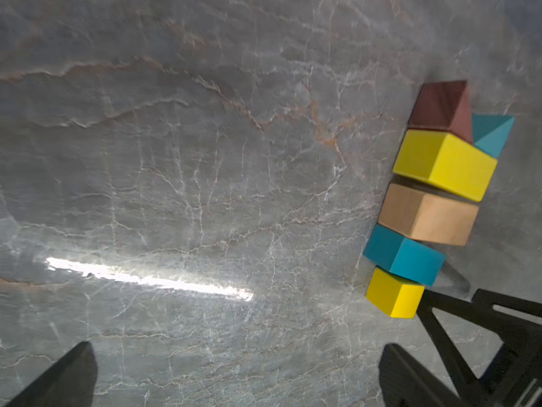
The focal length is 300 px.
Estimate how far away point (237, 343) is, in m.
0.197
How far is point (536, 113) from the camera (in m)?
0.257
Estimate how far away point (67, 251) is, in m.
0.145
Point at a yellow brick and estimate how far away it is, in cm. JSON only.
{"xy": [436, 158], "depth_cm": 18.4}
